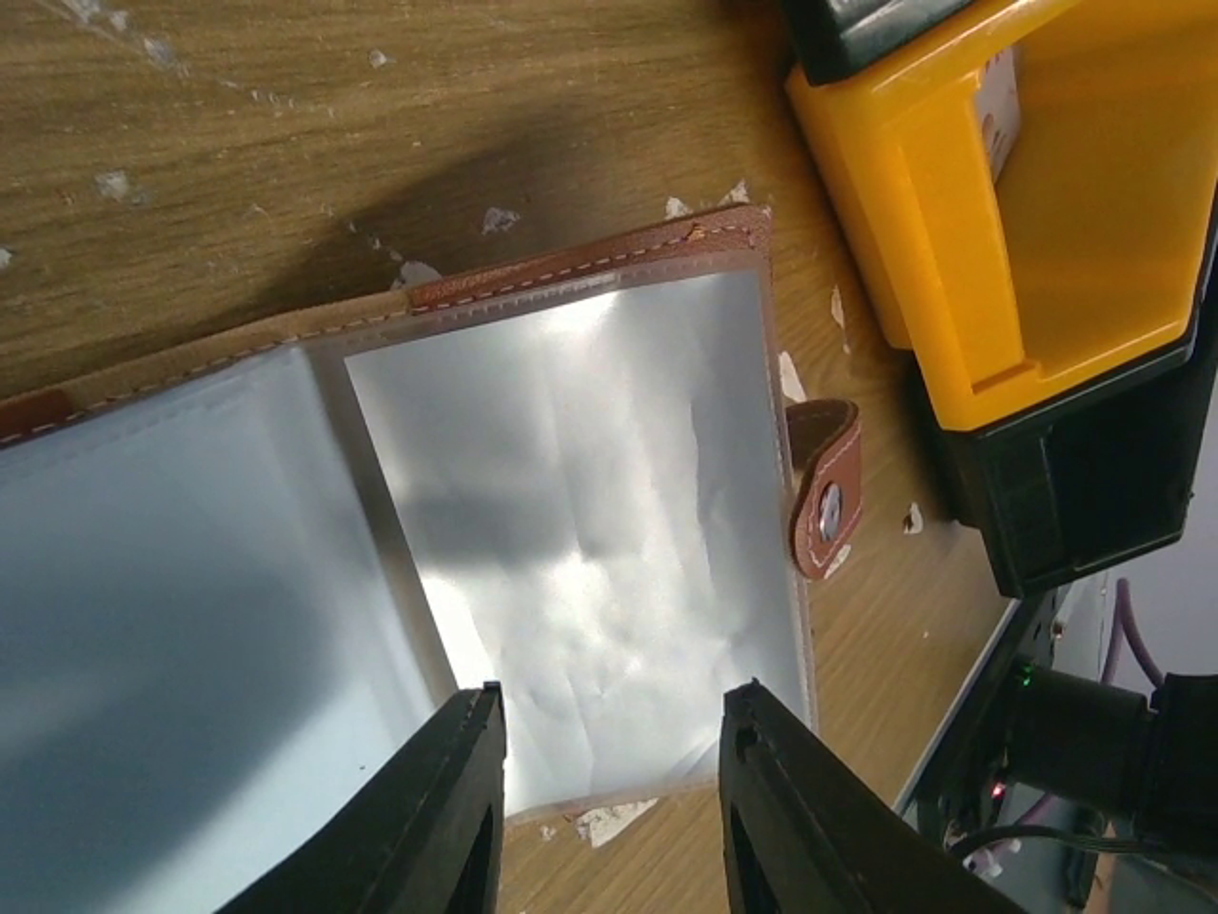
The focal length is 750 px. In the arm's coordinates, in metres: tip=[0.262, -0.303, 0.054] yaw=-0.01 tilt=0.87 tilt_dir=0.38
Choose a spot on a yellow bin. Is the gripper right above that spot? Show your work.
Yellow bin: at (1030, 284)
Where the gripper would land: (454, 663)
Gap right in the image ≈ 0.195 m
Gap up in the image ≈ 0.067 m
Image right, in the arm's axes = (cos(yaw), sin(yaw)) = (cos(-0.01), sin(-0.01)) = (1.000, -0.010)
Image up, in the arm's axes = (-sin(yaw), cos(yaw)) = (0.010, 1.000)
Move = gap right · image right + gap up · image up = 0.195 · (1.000, -0.010) + 0.067 · (0.010, 1.000) = (0.196, 0.065) m
New position = tip + move = (0.262, -0.303) + (0.196, 0.065) = (0.458, -0.238) m
Distance to move = √(0.196² + 0.065²) = 0.206 m
Lined up (within 0.02 m)? 0.206 ≥ 0.02, so no
